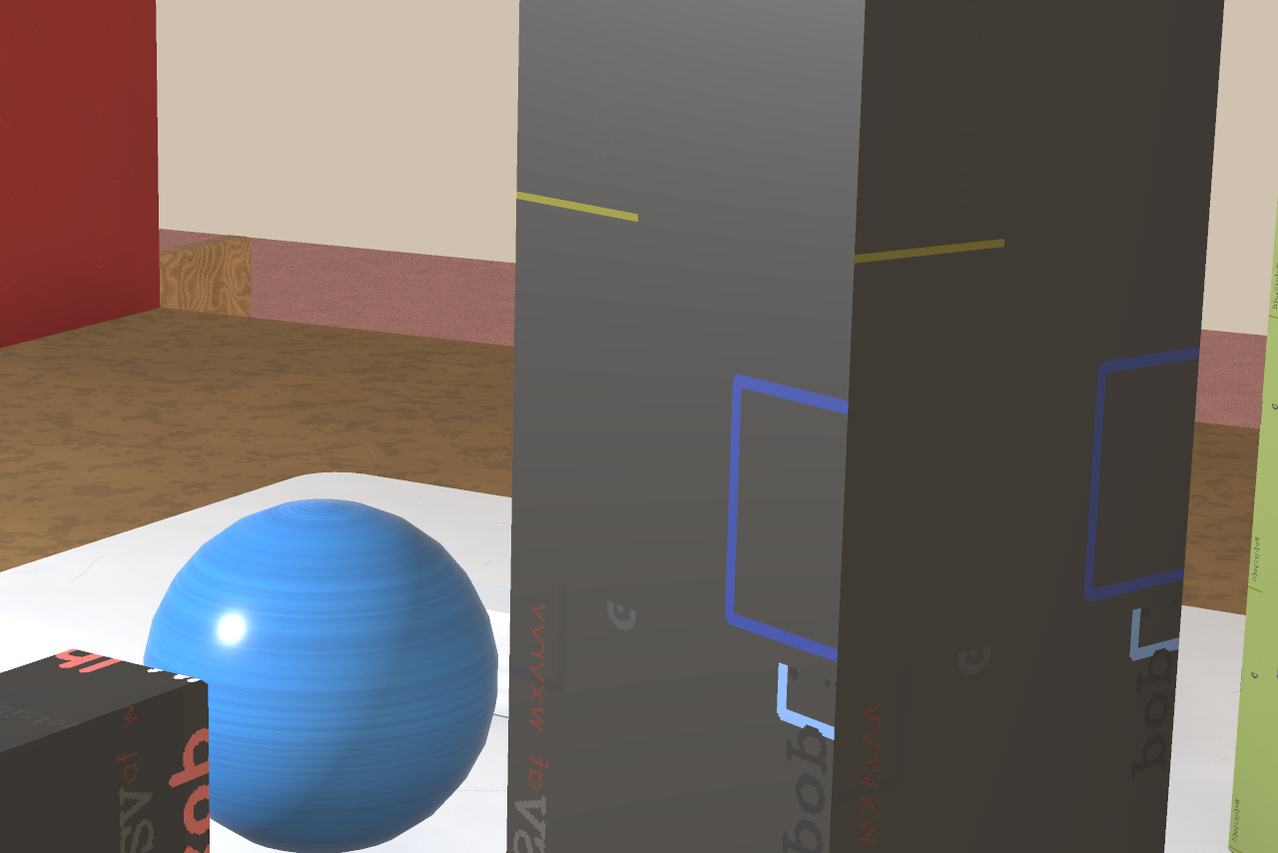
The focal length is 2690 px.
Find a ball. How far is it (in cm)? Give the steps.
Position in the image: (330, 672)
Edge pixels: (260, 512), (400, 833)
Apparent span = √((400 - 260)² + (833 - 512)²) = 350 px
Physical span ≈ 6.8 cm
Distance from the camera = focal length × physical span / apparent span = 2690 × 6.8 / 350 = 52.3 cm
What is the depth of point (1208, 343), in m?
4.865
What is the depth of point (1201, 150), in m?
0.363
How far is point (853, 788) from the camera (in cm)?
34.2
